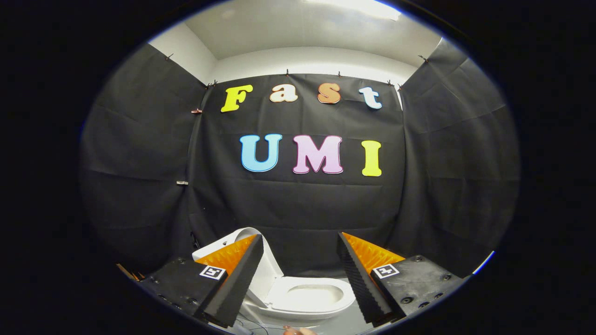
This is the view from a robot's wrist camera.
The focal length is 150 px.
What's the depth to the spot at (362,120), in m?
1.094 metres.
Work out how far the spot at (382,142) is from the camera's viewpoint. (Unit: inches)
41.1 inches.
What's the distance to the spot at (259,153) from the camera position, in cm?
104.2 centimetres.
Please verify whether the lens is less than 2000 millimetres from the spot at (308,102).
Yes.
